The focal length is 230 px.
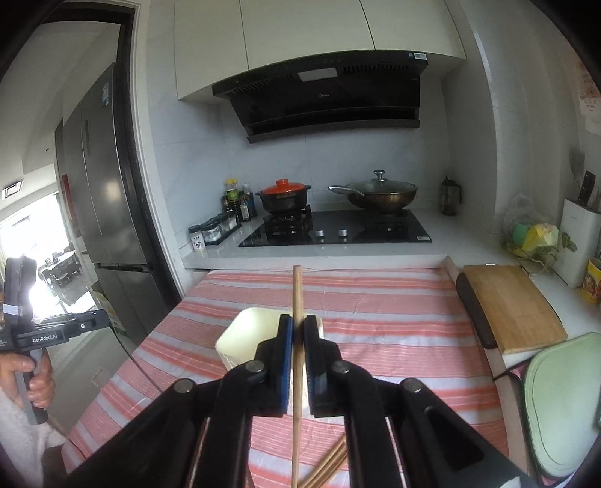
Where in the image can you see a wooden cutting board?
(514,308)

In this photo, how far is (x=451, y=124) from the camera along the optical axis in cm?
79.9

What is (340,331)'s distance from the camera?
50.5 centimetres

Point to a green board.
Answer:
[563, 405]

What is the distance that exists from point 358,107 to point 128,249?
1284mm

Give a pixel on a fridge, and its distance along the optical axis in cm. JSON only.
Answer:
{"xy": [105, 195], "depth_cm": 82.4}

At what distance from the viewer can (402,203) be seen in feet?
2.624

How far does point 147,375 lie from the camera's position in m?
0.423

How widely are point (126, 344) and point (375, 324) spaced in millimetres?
2003

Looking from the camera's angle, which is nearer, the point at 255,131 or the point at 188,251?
the point at 188,251

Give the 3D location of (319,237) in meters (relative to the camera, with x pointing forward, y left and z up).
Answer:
(0.885, -0.087, 0.087)

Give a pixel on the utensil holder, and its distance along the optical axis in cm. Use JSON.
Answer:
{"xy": [247, 338], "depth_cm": 41.9}

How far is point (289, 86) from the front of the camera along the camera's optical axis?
0.813 meters

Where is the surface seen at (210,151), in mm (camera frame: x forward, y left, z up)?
(1083, 459, 581)

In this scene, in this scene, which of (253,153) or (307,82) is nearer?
(307,82)

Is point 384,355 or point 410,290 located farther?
point 410,290

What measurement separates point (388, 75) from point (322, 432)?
3.850 ft

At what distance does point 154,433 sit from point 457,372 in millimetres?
485

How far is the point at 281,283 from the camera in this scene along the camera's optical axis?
0.729 m

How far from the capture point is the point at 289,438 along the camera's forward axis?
0.963ft

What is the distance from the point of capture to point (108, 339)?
4.994 feet
